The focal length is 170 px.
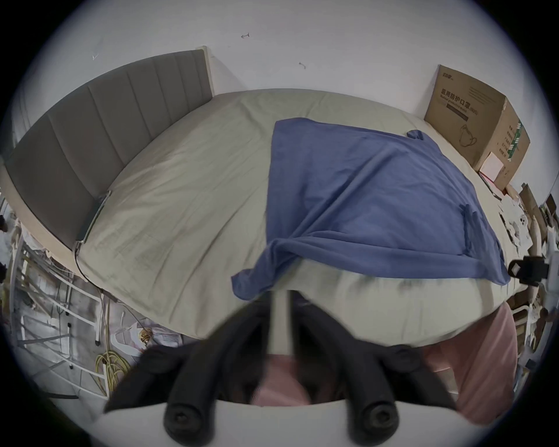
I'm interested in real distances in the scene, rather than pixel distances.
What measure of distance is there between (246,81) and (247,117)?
655 millimetres

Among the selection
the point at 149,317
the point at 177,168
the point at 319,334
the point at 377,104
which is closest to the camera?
the point at 319,334

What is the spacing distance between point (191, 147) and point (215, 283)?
0.371 metres

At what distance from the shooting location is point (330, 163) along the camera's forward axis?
30.2 centimetres

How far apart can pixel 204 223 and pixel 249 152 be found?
0.190 m

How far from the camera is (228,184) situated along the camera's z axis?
0.893 ft

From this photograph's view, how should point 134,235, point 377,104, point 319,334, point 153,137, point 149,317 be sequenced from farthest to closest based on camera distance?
point 377,104 → point 153,137 → point 134,235 → point 149,317 → point 319,334

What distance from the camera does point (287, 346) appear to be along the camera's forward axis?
0.140 metres

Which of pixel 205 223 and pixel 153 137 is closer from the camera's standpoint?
pixel 205 223

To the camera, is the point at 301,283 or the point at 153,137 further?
the point at 153,137

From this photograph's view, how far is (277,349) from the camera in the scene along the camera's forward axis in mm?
139

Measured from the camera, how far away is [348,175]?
0.283 metres

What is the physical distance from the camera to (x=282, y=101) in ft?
1.918

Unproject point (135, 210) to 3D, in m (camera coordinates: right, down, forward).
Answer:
(-0.286, -0.027, 0.246)

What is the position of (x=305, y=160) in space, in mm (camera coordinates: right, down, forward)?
(50, -126, 307)

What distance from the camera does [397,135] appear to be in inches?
15.48

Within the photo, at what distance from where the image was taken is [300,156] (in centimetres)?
31.5

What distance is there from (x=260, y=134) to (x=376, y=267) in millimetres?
387

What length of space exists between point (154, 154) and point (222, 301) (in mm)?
481

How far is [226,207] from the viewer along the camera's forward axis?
0.789 ft

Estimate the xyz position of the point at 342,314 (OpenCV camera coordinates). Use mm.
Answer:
(66, 95, 150)

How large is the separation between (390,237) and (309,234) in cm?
11.9
